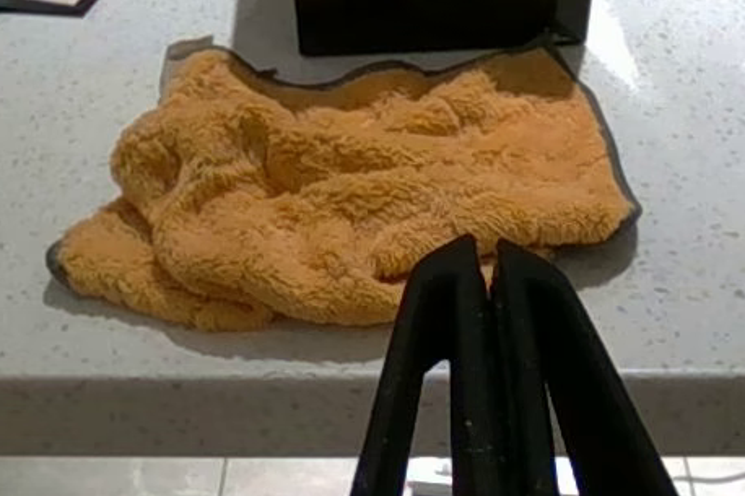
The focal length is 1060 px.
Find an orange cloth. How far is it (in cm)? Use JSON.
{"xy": [296, 186], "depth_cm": 37.1}
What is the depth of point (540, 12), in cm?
48.1
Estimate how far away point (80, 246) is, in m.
0.356
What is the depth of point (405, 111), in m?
0.425
